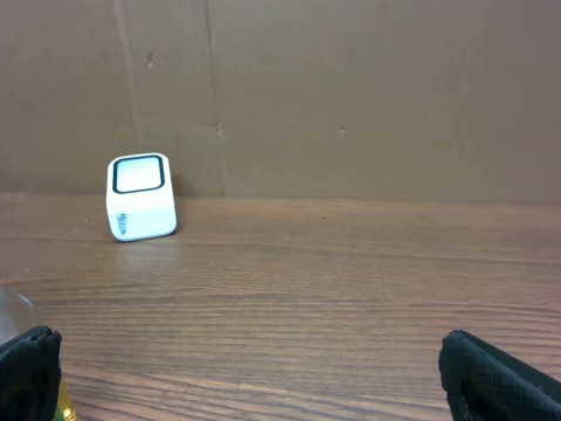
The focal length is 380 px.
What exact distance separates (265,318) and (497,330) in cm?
21.5

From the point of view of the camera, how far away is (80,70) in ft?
1.961

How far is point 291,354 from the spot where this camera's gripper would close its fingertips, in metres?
0.257

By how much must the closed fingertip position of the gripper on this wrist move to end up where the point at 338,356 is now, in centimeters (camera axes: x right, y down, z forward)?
(5.5, 9.2, 23.8)

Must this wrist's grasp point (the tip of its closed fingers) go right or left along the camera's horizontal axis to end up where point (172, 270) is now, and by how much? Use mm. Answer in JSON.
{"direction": "left", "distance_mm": 126}

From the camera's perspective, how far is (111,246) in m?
0.509

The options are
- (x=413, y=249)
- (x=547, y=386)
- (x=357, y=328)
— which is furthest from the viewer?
(x=413, y=249)

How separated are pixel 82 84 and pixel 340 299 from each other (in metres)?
0.536

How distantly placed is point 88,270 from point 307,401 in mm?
315

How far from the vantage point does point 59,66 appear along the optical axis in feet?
1.964

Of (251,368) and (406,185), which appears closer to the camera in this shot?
(251,368)

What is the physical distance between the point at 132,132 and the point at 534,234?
0.620 metres

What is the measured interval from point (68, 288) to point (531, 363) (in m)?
0.466

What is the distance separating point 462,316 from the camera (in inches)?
14.82

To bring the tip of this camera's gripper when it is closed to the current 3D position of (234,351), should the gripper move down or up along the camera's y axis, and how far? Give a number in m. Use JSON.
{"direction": "down", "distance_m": 0.091}

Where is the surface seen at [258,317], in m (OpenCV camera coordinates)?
(-0.022, 0.106, 0.376)

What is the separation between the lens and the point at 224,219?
577 mm

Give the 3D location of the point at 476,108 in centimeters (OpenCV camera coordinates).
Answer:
(27.9, -14.6, 55.4)

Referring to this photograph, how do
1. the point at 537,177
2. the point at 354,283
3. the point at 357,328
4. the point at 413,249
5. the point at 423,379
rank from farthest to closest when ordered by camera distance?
the point at 537,177 > the point at 413,249 > the point at 354,283 > the point at 357,328 > the point at 423,379

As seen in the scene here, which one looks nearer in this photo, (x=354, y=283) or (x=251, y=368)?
(x=251, y=368)

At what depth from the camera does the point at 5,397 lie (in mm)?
72

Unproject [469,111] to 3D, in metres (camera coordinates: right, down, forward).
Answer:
(0.270, -0.142, 0.556)

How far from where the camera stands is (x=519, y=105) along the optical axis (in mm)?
546

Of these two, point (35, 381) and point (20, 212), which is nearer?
point (35, 381)

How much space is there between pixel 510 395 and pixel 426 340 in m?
0.301

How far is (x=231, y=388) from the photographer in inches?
11.86

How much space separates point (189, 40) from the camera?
0.558 metres
